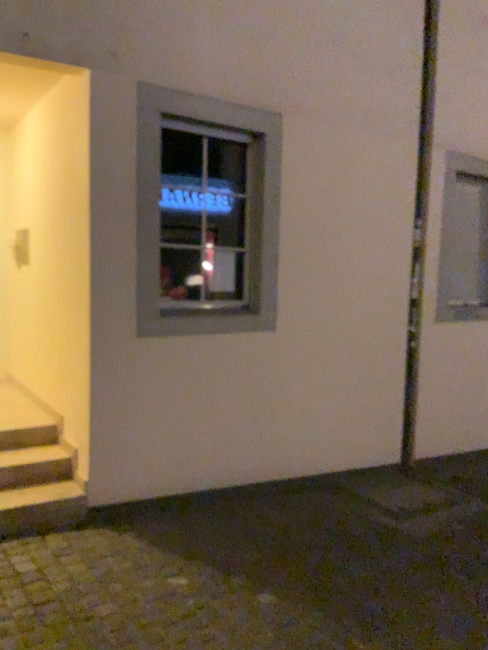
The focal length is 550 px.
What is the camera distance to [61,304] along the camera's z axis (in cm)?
381

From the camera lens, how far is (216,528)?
333 centimetres

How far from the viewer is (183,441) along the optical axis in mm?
3645

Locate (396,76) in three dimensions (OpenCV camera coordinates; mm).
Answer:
(1248, -1966, 4461)

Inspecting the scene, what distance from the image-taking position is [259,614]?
8.08 ft

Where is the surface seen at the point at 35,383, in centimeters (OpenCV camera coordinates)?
(-179, 57, 475)

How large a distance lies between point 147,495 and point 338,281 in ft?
6.93

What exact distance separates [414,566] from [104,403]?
2021 millimetres

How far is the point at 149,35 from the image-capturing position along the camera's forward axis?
3.28 meters

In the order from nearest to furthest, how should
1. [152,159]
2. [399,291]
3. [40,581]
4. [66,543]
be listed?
[40,581], [66,543], [152,159], [399,291]

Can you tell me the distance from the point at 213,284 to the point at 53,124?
157 centimetres

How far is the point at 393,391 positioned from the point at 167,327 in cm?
225

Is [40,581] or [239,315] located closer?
[40,581]

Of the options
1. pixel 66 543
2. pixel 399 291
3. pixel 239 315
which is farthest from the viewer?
pixel 399 291

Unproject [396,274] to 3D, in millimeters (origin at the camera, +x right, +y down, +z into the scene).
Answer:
(1302, -371, 4656)

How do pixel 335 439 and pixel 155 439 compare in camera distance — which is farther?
pixel 335 439

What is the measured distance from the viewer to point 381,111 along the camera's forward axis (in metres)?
4.41

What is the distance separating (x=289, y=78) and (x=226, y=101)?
1.88 feet

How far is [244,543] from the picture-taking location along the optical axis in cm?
317

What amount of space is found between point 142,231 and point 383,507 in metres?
2.61

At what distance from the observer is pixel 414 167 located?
4676mm

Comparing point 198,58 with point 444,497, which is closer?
point 198,58

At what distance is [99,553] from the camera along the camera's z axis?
9.42ft
